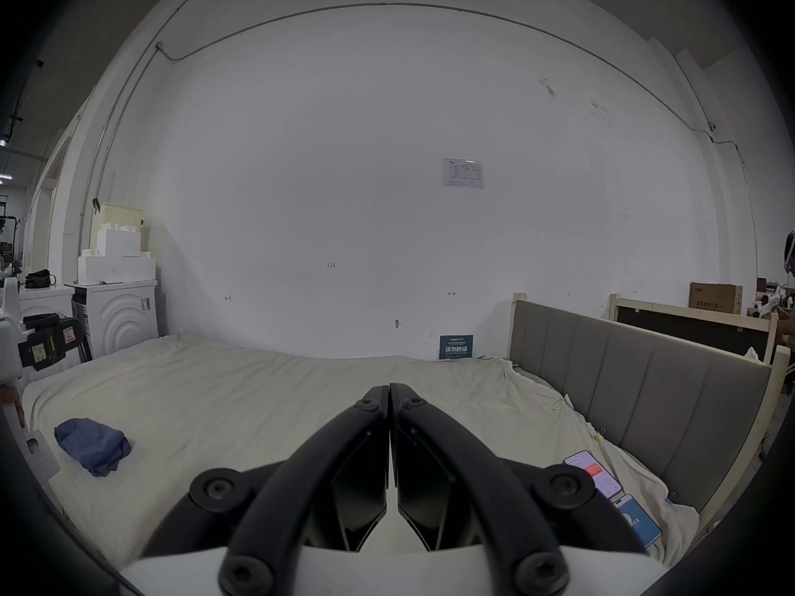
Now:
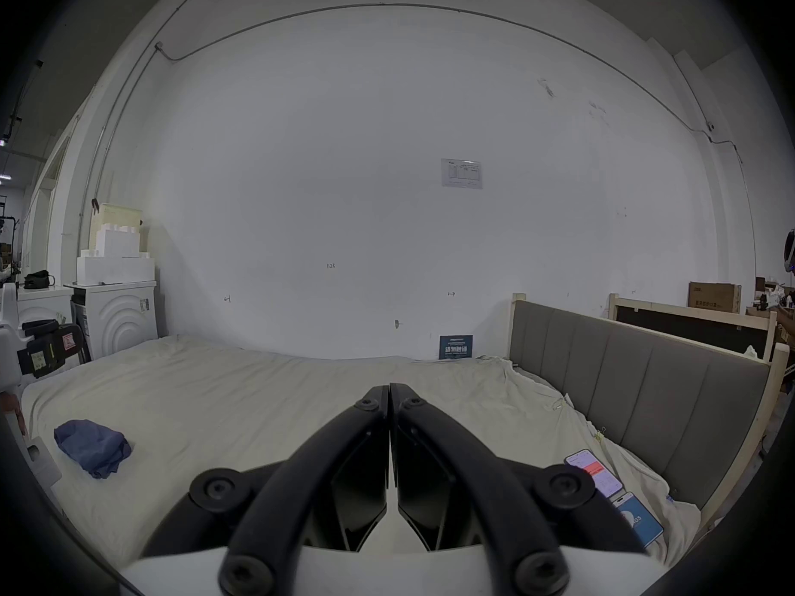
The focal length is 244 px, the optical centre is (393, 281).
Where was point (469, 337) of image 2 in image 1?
[470, 337]
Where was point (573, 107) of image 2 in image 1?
[574, 109]
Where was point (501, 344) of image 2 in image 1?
[501, 344]
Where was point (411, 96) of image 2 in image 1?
[412, 97]
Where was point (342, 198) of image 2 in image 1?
[345, 198]
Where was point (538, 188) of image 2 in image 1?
[538, 189]
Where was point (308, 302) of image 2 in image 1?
[310, 302]
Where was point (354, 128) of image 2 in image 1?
[356, 129]
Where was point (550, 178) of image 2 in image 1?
[550, 180]
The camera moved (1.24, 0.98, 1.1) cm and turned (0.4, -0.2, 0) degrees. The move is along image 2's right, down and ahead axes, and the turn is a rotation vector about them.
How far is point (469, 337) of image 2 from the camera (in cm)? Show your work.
Match in image 1: (470, 337)
Lens distortion: small
With the camera's turn undone = (470, 337) rotated by (-0.4, 0.2, 0) degrees = (471, 339)
Parallax in x = 471 − 469 = 2 px, too small to triangulate
Depth by eye ≈ 110.4 cm
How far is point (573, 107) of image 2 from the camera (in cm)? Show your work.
Match in image 1: (574, 109)
Lens distortion: too large to triangulate
Depth by eye ≈ 105.1 cm
